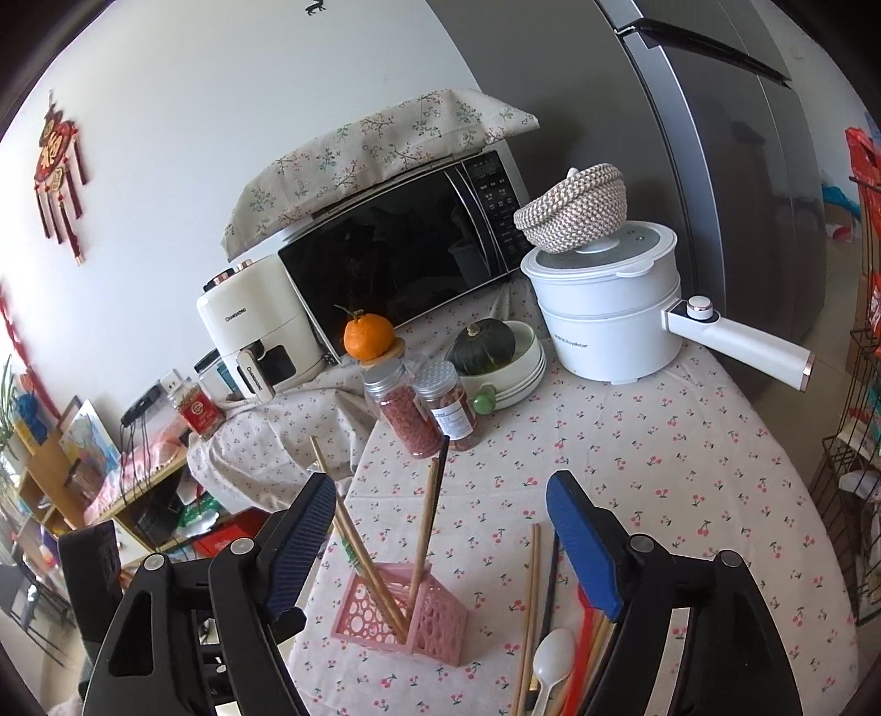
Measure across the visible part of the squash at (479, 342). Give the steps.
Physical size ≈ 7.9 cm
Edges: (473, 323), (489, 372)
Size in pixels = sqrt((489 - 473)^2 + (372 - 323)^2) = 52 px
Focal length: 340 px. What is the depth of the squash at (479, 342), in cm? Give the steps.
Distance from the camera = focal length * physical size / size in pixels = 340 * 7.9 / 52 = 51.7 cm
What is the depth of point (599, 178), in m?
0.329
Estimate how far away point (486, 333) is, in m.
0.499
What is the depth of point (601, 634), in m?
0.206
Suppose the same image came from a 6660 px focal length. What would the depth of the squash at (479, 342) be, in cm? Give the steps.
Distance from the camera = focal length * physical size / size in pixels = 6660 * 7.9 / 52 = 1011.8 cm
